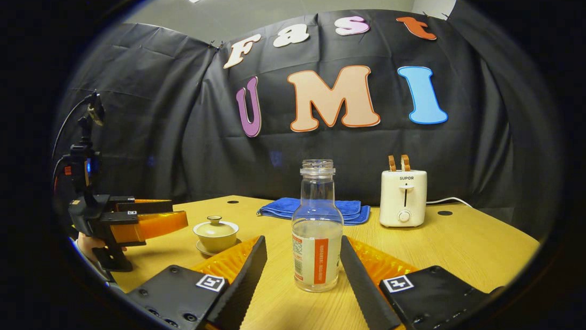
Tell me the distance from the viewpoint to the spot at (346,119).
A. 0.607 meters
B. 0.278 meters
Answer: A.
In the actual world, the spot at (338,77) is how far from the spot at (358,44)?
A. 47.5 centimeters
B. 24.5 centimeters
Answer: B.
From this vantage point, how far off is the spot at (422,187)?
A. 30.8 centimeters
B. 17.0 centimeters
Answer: A.
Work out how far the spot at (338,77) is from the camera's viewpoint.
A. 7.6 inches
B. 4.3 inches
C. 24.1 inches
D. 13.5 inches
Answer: C.
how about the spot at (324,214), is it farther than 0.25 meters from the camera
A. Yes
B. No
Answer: B.
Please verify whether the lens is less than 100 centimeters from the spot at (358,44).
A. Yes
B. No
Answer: A.
